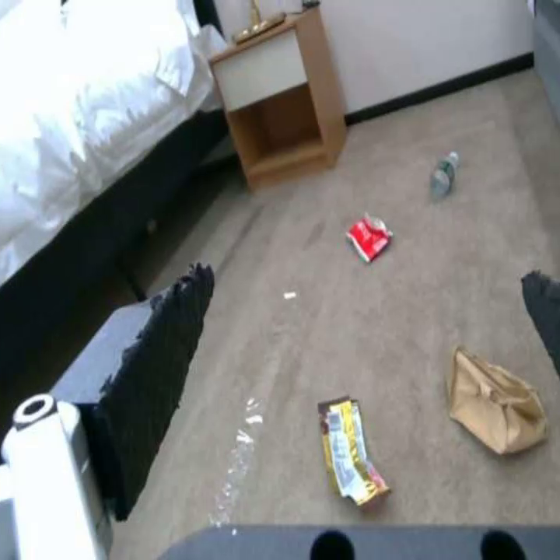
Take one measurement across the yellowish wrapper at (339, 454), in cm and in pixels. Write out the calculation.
Physical size ≈ 7.1 cm
Edge pixels: (325, 460), (365, 445)
Size in the image = √((365 - 325)² + (460 - 445)²) = 43 px
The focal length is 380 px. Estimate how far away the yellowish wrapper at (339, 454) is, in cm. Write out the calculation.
Distance = focal length × physical size / size in the image = 380 × 7.1 / 43 = 62.7 cm
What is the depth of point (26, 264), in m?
0.892
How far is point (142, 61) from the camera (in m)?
1.261
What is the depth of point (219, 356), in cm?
96.4
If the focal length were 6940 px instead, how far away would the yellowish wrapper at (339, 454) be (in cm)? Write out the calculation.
Distance = focal length × physical size / size in the image = 6940 × 7.1 / 43 = 1145.9 cm
